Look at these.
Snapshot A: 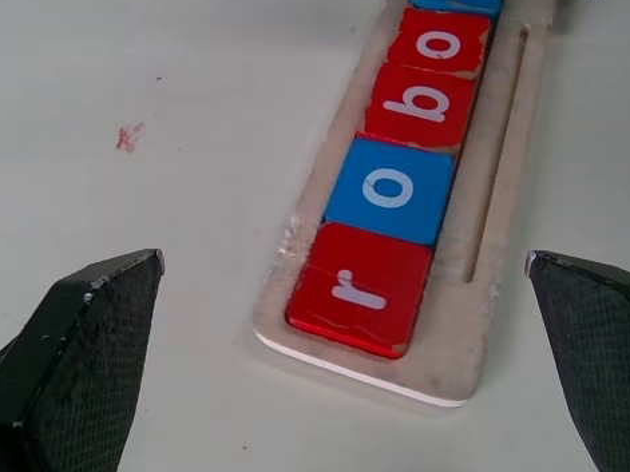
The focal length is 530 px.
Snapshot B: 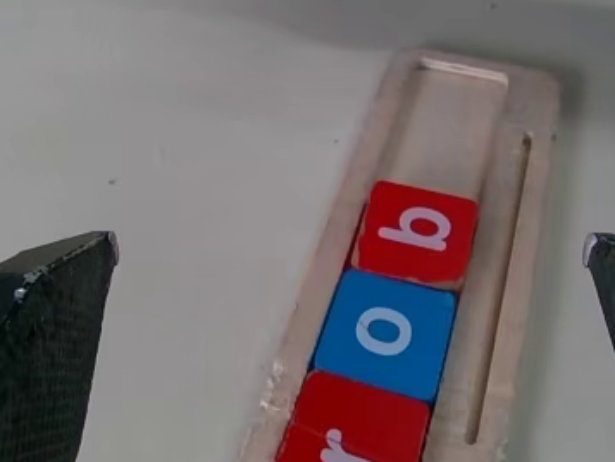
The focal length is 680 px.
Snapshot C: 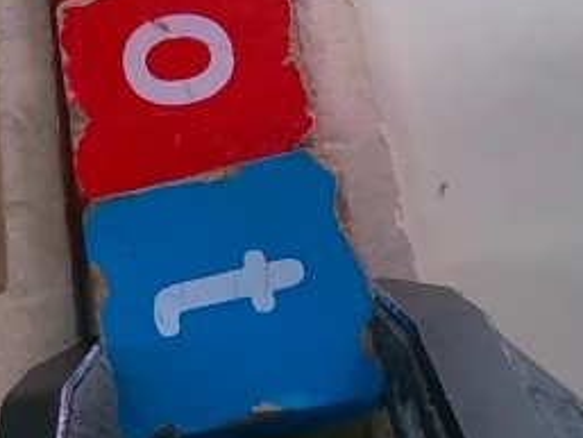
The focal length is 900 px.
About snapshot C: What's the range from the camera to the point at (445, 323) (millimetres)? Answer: It's 82 mm away.
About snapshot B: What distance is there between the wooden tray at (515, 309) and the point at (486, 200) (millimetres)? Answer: Best guess: 35 mm.
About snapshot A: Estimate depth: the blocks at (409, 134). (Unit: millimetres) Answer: 157 mm, roughly.
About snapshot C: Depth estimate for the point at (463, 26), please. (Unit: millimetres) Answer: That's 131 mm.
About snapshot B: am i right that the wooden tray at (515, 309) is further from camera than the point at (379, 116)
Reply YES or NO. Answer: NO
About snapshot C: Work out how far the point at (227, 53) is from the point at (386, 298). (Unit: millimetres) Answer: ~39 mm
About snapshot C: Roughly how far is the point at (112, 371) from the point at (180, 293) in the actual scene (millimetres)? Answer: Around 12 mm, point to point.
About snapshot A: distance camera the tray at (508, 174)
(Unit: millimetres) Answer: About 156 mm.
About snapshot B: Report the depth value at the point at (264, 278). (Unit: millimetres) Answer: Close to 190 mm.
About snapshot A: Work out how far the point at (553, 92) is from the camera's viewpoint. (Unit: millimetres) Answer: Approximately 173 mm.
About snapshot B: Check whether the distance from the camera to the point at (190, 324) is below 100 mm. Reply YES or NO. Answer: NO
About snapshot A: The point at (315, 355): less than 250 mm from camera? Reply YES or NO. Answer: YES
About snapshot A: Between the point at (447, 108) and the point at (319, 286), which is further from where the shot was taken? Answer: It's the point at (447, 108).
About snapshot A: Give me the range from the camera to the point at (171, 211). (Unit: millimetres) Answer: Depth: 156 mm.
